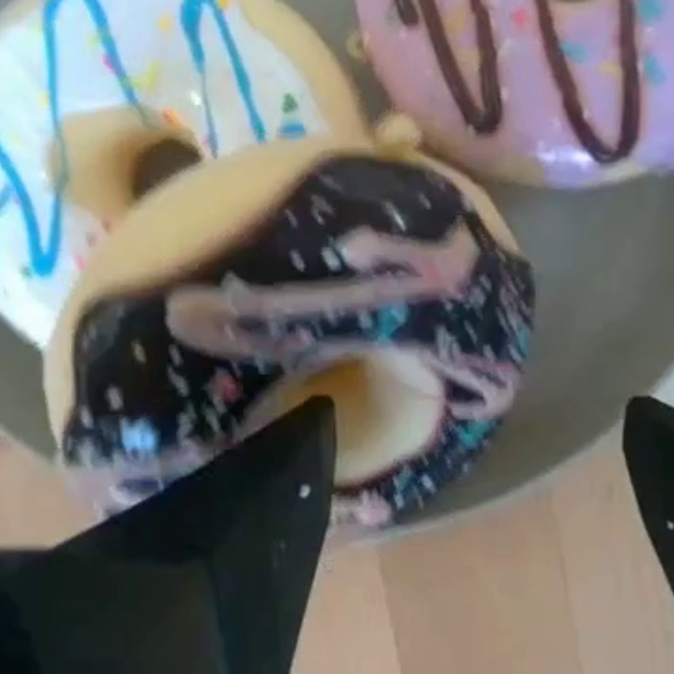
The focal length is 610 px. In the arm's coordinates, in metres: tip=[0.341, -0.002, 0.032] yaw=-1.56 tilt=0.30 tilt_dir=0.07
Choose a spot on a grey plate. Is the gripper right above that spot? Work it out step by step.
Grey plate: at (633, 246)
Where the gripper would land: (480, 436)
Offset right in the picture ≈ 0.033 m
Offset up in the picture ≈ 0.037 m
Picture right, in the arm's axes = (cos(yaw), sin(yaw)) = (cos(-1.56), sin(-1.56)) = (0.011, -1.000)
Picture up, in the arm's axes = (-sin(yaw), cos(yaw)) = (1.000, 0.011)
Move = offset right × picture right + offset up × picture up = 0.033 × (0.011, -1.000) + 0.037 × (1.000, 0.011) = (0.037, -0.033) m
New position = tip + move = (0.341, -0.002) + (0.037, -0.033) = (0.378, -0.035) m
Length of the move = √(0.037² + (-0.033)²) = 0.050 m
Lined up (within 0.02 m)? 0.050 ≥ 0.02, so no
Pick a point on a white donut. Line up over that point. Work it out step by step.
White donut: at (92, 75)
Where the gripper would land: (480, 436)
Offset right in the picture ≈ -0.068 m
Offset up in the picture ≈ 0.064 m
Picture right, in the arm's axes = (cos(yaw), sin(yaw)) = (cos(-1.56), sin(-1.56)) = (0.011, -1.000)
Picture up, in the arm's axes = (-sin(yaw), cos(yaw)) = (1.000, 0.011)
Move = offset right × picture right + offset up × picture up = -0.068 × (0.011, -1.000) + 0.064 × (1.000, 0.011) = (0.063, 0.069) m
New position = tip + move = (0.341, -0.002) + (0.063, 0.069) = (0.404, 0.067) m
Length of the move = √(0.063² + 0.069²) = 0.093 m
Already lined up (within 0.02 m)? 0.093 ≥ 0.02, so no
